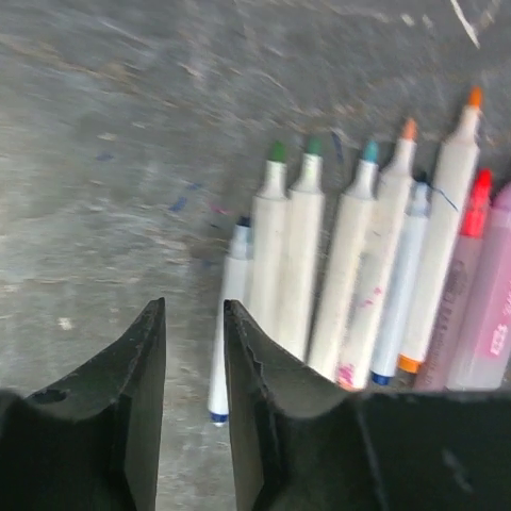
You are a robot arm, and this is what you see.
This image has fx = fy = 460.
How far do the arm's fingertips sit from the white-barrelled pen near (307, 197)? Tell me briefly. roughly 0.059 m
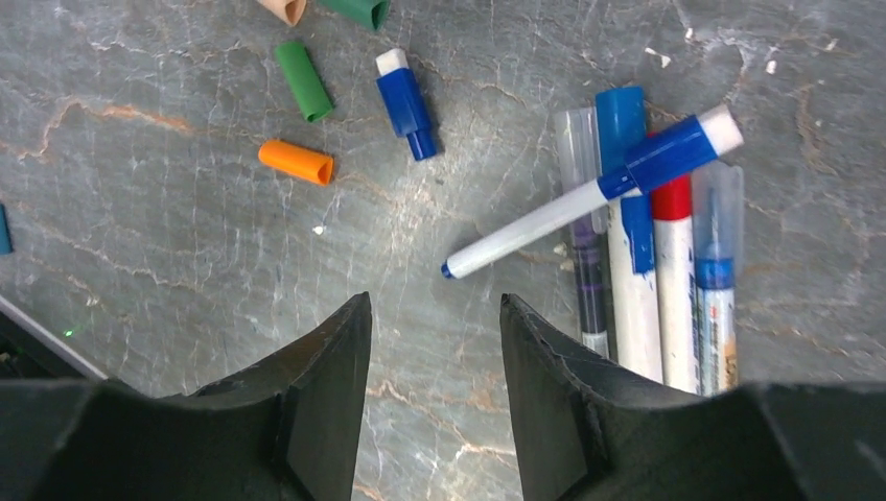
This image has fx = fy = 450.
How far do the arm's fingertips sit from the blue pen cap near (718, 180)? Tell me briefly. roughly 0.102 m
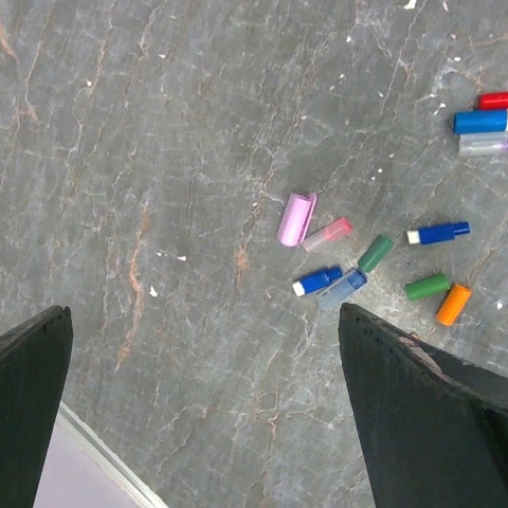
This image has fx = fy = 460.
How far do the arm's fingertips sit from the orange cap near (455, 301)? Tell me briefly. roughly 0.264 m
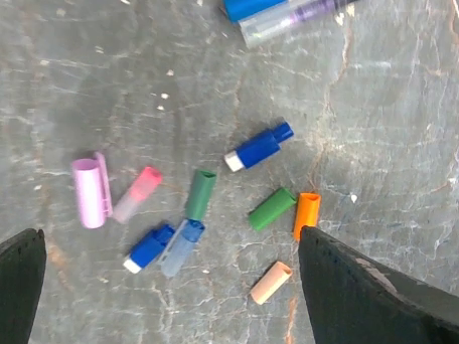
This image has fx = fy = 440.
How far do the arm's fingertips sit from the blue cap near (149, 246)? Tell me briefly. roughly 0.134 m
